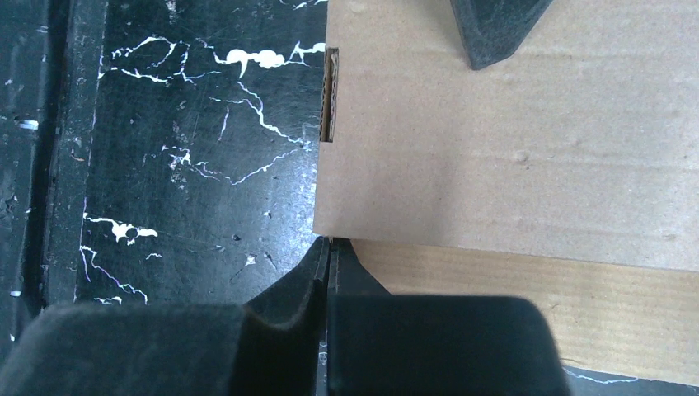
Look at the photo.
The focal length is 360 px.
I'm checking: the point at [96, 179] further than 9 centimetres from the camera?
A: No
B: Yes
B
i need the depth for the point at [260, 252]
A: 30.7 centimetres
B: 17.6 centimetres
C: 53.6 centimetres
B
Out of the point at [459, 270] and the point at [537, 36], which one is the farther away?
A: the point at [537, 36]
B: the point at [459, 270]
B
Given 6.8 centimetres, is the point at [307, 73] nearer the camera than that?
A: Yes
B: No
B
